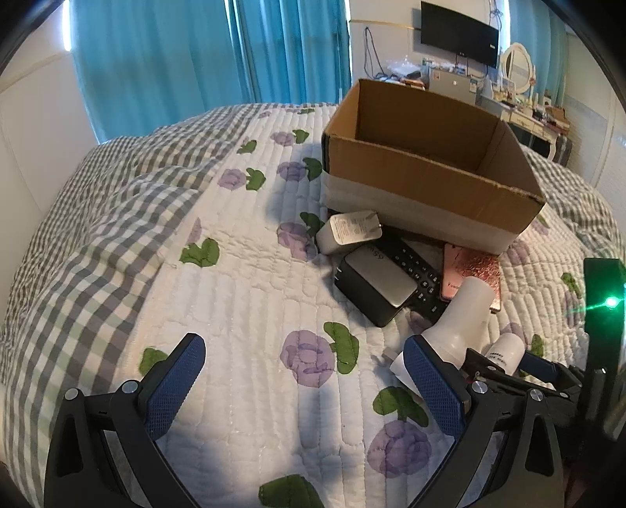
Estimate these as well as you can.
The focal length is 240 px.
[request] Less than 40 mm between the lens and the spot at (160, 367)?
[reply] no
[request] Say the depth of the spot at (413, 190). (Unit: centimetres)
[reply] 18
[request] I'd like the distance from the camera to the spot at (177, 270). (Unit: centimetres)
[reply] 15
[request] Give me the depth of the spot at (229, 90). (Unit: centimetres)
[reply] 142
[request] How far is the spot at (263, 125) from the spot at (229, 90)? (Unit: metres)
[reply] 1.60
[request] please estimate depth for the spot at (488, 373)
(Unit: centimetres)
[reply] 11
